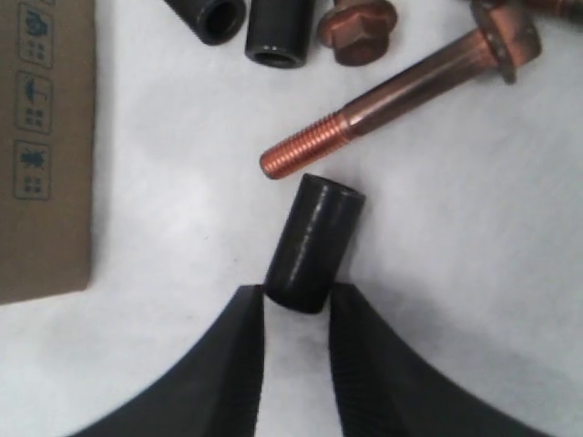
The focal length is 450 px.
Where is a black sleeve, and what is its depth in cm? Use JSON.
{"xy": [317, 243], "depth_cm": 11.9}
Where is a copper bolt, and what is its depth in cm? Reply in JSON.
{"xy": [402, 91], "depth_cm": 12.0}
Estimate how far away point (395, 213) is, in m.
0.129
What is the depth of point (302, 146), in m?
0.132
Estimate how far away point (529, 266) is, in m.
0.115
